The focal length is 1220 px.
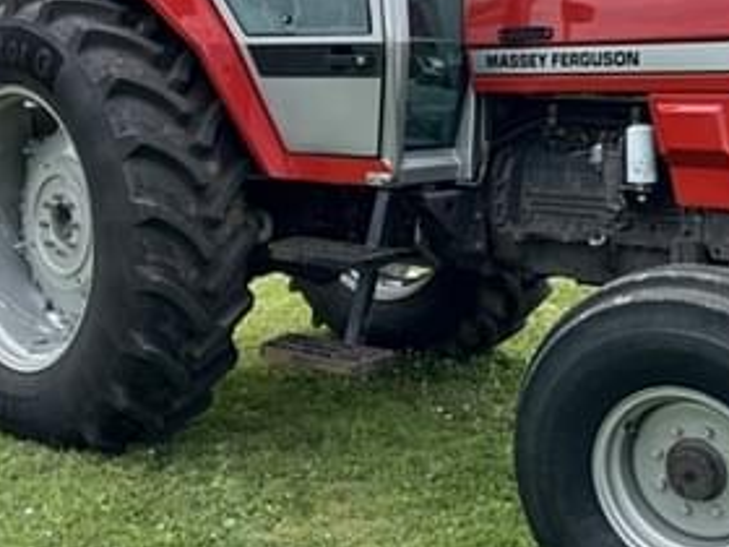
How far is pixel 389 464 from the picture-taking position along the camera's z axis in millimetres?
4237

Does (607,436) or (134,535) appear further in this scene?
(134,535)

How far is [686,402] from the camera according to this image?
2.96 metres

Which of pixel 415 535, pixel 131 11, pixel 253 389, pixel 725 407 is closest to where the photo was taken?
pixel 725 407

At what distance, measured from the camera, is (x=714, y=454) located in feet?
9.58

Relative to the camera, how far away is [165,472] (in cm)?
418

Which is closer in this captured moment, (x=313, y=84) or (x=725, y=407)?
(x=725, y=407)

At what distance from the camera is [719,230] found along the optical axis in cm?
350

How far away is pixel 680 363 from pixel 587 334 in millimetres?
250

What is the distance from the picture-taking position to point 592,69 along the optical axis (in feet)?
11.7

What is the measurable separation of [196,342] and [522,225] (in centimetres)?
112

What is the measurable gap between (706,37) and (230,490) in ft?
6.69

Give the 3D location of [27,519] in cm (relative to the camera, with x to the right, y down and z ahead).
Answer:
(-97, 71, 383)

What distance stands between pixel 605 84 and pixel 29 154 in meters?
2.39

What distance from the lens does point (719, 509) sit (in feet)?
9.74

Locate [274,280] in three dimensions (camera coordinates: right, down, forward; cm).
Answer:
(-56, 3, 799)

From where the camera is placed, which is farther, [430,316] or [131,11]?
[430,316]

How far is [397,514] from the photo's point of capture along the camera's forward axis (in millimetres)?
3812

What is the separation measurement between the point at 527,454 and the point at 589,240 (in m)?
1.02

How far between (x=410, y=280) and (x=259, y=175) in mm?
1221

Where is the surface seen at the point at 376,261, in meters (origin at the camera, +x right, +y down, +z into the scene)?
(0.04, -0.04, 4.04)

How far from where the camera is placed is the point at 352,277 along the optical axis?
5.51 meters

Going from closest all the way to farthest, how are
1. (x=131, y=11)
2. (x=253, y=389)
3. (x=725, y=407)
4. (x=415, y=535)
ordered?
(x=725, y=407) < (x=415, y=535) < (x=131, y=11) < (x=253, y=389)
